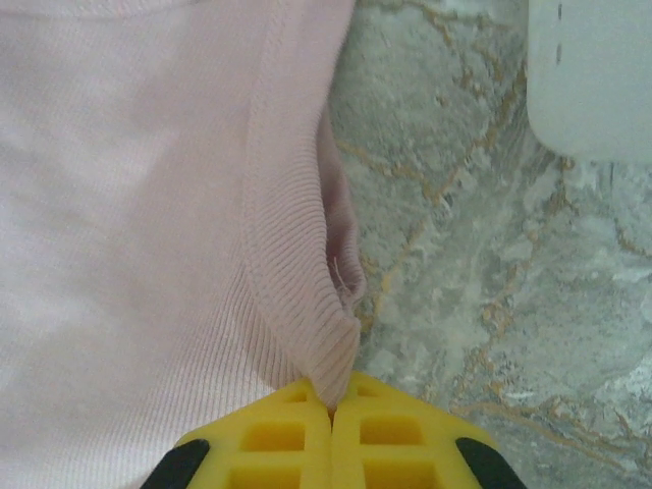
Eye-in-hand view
### Let me know the depth of the surface at (x=181, y=100). (Unit: cm) Answer in JSON.
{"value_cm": 12.6}

### Depth reading at the surface at (x=445, y=33), in cm? Answer in JSON.
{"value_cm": 13.4}

### How long would a straight line from the ribbed hem at pixel (x=295, y=316) to the surface at (x=445, y=33) be, in cm? Answer in JSON.
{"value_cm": 10.7}

### For the surface at (x=385, y=148) and the ribbed hem at pixel (x=295, y=316), which is farther from the camera? Answer in JSON.
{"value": "surface at (x=385, y=148)"}

### Find the real distance, not the image one, between the surface at (x=241, y=365) and the surface at (x=181, y=100). (Unit: cm) Answer in JSON.
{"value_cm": 8.5}

### Now find how far the surface at (x=200, y=238) is from the surface at (x=385, y=148). (Unit: cm) Answer in JSON.
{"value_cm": 6.7}

